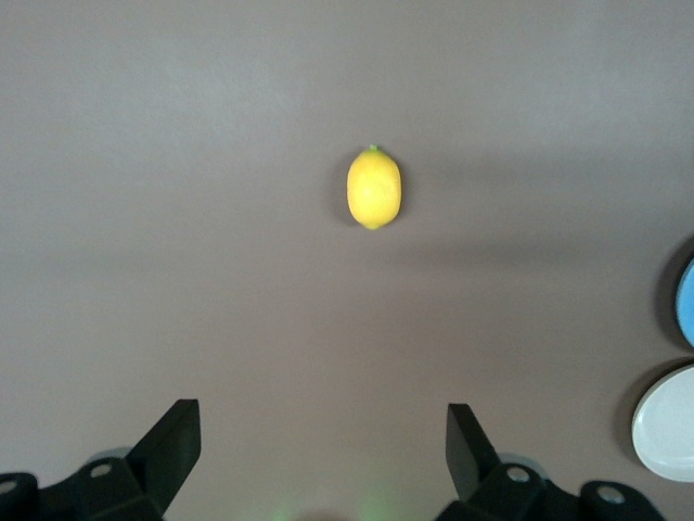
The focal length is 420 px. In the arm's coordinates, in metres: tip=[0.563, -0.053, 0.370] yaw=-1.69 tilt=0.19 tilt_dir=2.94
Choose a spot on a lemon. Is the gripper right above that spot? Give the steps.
Lemon: at (374, 194)
Going straight down, the gripper lands at: (346, 232)
Gap right in the image ≈ 0.033 m
Gap up in the image ≈ 0.053 m
Image right, in the arm's axes = (cos(yaw), sin(yaw)) = (cos(-1.69), sin(-1.69)) = (-0.119, -0.993)
Image up, in the arm's axes = (-sin(yaw), cos(yaw)) = (0.993, -0.119)
Move = gap right × image right + gap up × image up = 0.033 × (-0.119, -0.993) + 0.053 × (0.993, -0.119) = (0.049, -0.039) m
Goal = tip + move = (0.563, -0.053) + (0.049, -0.039) = (0.612, -0.092) m
Length of the move = √(0.049² + (-0.039)²) = 0.063 m
Lined up (within 0.02 m)? 0.063 ≥ 0.02, so no
